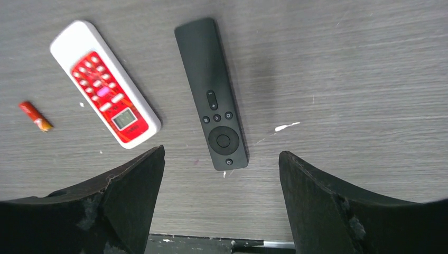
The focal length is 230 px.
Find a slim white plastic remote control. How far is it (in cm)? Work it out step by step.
Pixel: (81, 52)
Edges: (64, 29), (146, 138)
Size in the image = sqrt((146 - 64)**2 + (138 - 29)**2) = 136 px
Actual size ~ 13.4 cm
Distance from the camera = focal length * actual size / size in the image = 230 * 13.4 / 136 = 22.7 cm
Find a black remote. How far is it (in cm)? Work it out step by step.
Pixel: (196, 34)
Edges: (193, 21), (230, 168)
Size in the image = sqrt((230 - 193)**2 + (168 - 21)**2) = 152 px
Actual size ~ 14.9 cm
Distance from the camera = focal length * actual size / size in the image = 230 * 14.9 / 152 = 22.5 cm
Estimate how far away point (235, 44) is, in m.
0.212
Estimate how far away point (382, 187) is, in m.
0.234
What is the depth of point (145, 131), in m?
0.244
